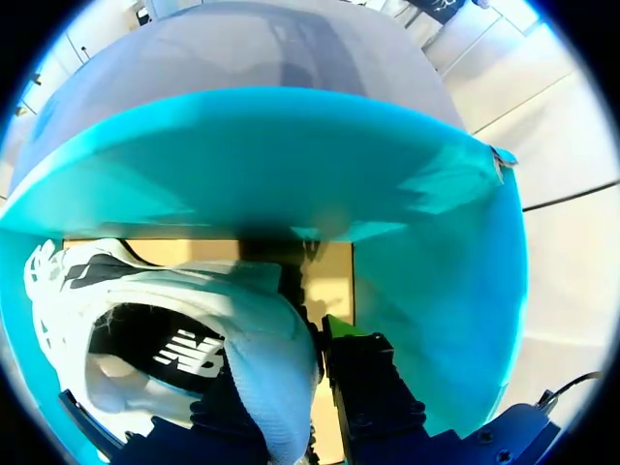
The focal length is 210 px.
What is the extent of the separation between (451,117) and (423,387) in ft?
1.174

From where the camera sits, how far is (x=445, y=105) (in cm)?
23.1

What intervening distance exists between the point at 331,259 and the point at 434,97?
1.037ft

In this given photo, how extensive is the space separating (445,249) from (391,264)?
0.043 meters

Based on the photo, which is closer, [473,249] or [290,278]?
[473,249]

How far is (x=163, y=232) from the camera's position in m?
0.121

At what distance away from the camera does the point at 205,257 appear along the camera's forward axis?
0.148 m

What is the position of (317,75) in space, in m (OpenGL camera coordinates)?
(0.011, 0.200, -0.194)

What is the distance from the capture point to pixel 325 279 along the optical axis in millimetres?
161

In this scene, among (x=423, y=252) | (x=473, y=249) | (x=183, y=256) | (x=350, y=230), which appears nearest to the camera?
(x=473, y=249)

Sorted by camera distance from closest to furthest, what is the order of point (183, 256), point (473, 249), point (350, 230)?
point (473, 249), point (350, 230), point (183, 256)

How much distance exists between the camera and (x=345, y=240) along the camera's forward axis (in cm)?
16.0

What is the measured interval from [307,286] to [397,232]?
0.277ft

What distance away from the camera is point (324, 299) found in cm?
15.9

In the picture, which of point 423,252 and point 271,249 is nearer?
point 423,252

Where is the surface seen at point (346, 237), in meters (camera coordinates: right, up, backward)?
(0.027, 0.000, -0.145)

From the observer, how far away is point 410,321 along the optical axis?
0.289ft

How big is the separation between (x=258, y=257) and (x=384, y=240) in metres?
0.093

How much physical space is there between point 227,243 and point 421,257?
0.135m

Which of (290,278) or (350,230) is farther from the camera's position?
(290,278)

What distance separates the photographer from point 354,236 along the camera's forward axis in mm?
140

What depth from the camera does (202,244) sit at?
0.491ft

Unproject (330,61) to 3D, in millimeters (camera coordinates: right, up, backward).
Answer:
(31, 240, -202)
